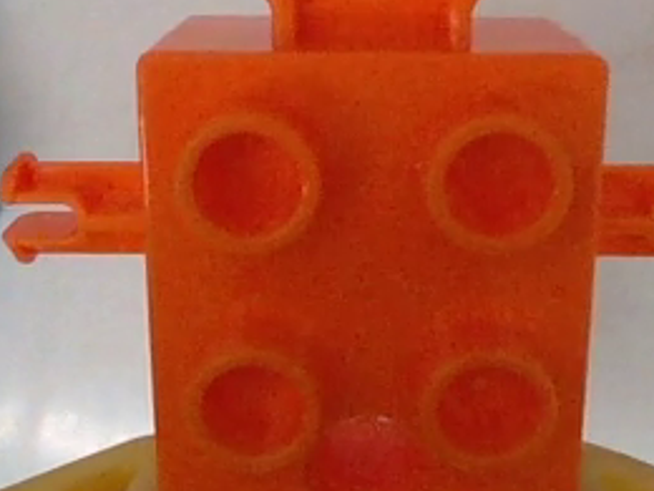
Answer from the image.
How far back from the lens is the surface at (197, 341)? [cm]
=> Roughly 6.9 cm
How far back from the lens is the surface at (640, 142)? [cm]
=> Roughly 16.4 cm
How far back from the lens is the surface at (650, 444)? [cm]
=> Roughly 17.2 cm
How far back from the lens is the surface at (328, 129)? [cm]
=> Roughly 6.4 cm
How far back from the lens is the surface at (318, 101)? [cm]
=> Roughly 6.3 cm
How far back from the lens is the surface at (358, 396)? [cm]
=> Roughly 7.0 cm
